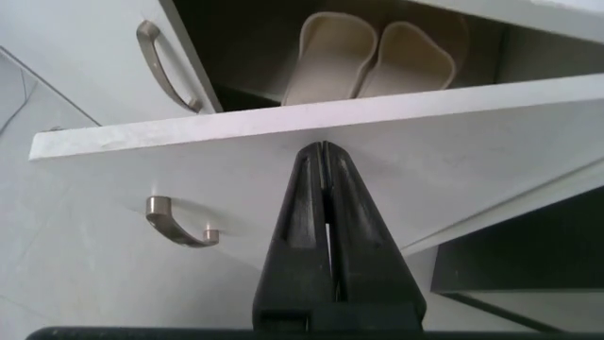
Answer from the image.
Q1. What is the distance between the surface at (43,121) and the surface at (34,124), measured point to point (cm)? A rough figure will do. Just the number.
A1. 3

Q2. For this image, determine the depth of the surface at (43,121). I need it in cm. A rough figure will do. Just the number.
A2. 106

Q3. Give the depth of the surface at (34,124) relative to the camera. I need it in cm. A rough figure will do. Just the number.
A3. 106

